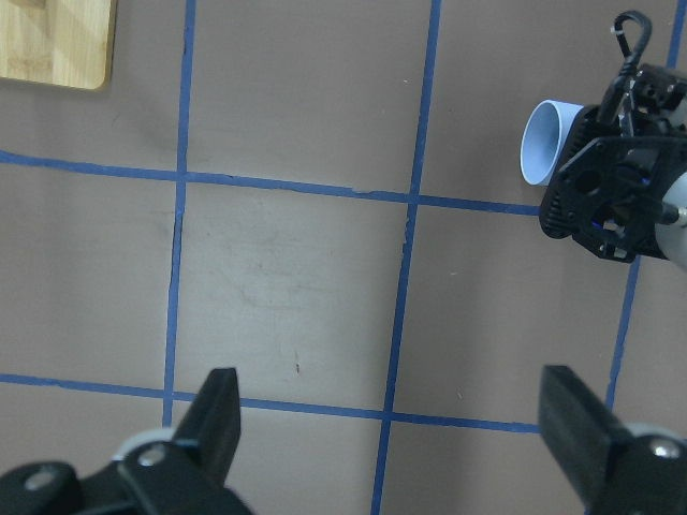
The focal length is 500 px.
depth of the spot at pixel (452, 209)
No need to be exact. Spell it out. -> Fifty-two centimetres
Is the gap between the camera and the spot at pixel (652, 392) smaller than 23 centimetres? -> No
Is the spot at pixel (239, 93) out past 22 centimetres from the camera? -> Yes
The spot at pixel (494, 362) is how far from the camera? No need to be exact. Spell it out. -> Fifty-three centimetres
